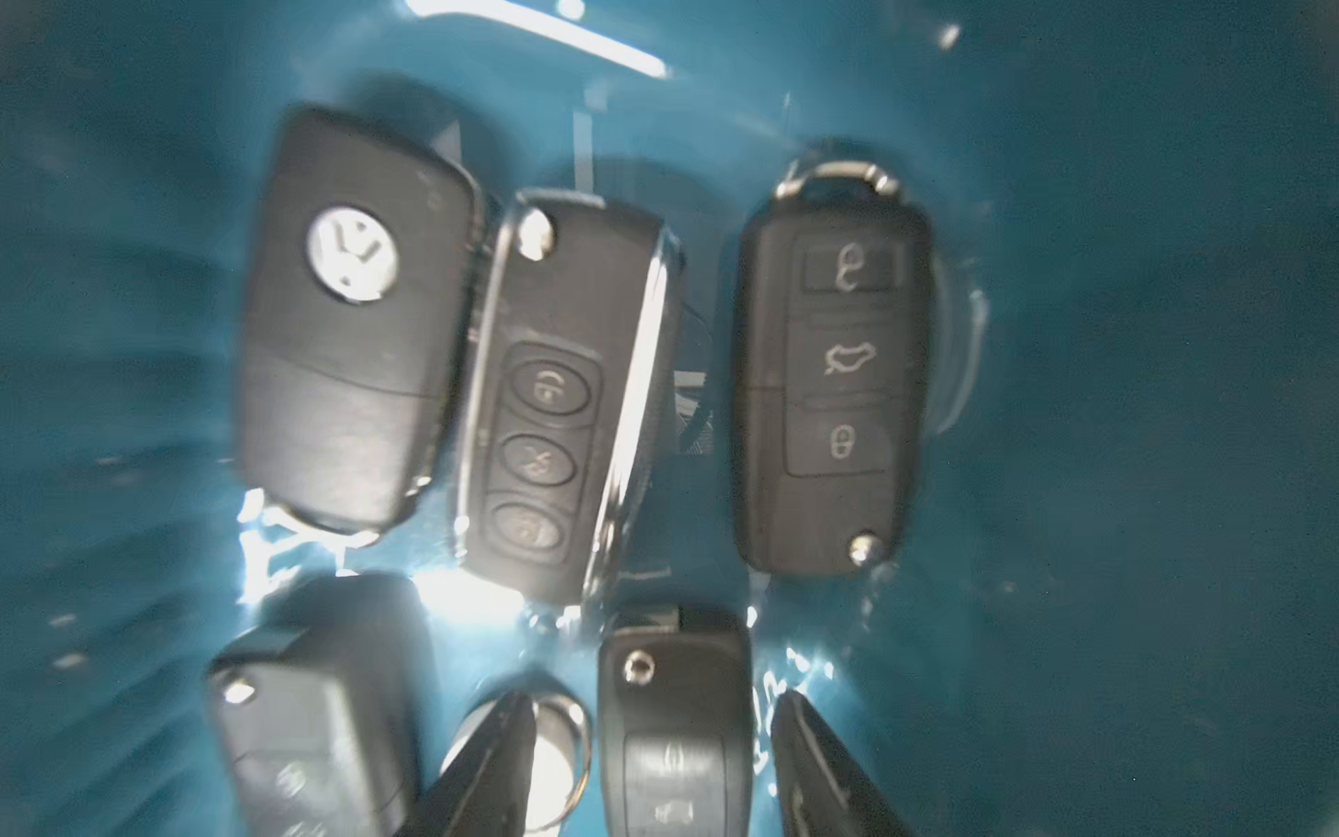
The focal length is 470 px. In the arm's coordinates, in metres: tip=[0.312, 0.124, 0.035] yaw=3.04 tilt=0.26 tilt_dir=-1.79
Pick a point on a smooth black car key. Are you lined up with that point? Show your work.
Smooth black car key: pixel (678, 733)
Going straight down, the gripper lands at: (651, 699)
Gap right in the picture ≈ 0.006 m
Gap up in the picture ≈ -0.008 m
Picture right, in the arm's axes = (cos(yaw), sin(yaw)) = (cos(3.04), sin(3.04)) = (-0.995, 0.101)
Picture up, in the arm's axes = (-sin(yaw), cos(yaw)) = (-0.101, -0.995)
Move = gap right * picture right + gap up * picture up = 0.006 * (-0.995, 0.101) + (-0.008) * (-0.101, -0.995) = (-0.005, 0.009) m
New position = tip + move = (0.312, 0.124) + (-0.005, 0.009) = (0.307, 0.133) m
Distance to move = sqrt((-0.005)^2 + 0.009^2) = 0.010 m
Lined up (within 0.02 m)? 0.010 < 0.02, so yes
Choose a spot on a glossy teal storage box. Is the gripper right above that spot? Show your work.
Glossy teal storage box: pixel (1159, 360)
Going straight down, the gripper lands at: (651, 699)
Gap right in the picture ≈ 0.070 m
Gap up in the picture ≈ 0.066 m
Picture right, in the arm's axes = (cos(yaw), sin(yaw)) = (cos(3.04), sin(3.04)) = (-0.995, 0.101)
Picture up, in the arm's axes = (-sin(yaw), cos(yaw)) = (-0.101, -0.995)
Move = gap right * picture right + gap up * picture up = 0.070 * (-0.995, 0.101) + 0.066 * (-0.101, -0.995) = (-0.076, -0.059) m
New position = tip + move = (0.312, 0.124) + (-0.076, -0.059) = (0.236, 0.065) m
Distance to move = sqrt((-0.076)^2 + (-0.059)^2) = 0.096 m
Lined up (within 0.02 m)? 0.096 >= 0.02, so no
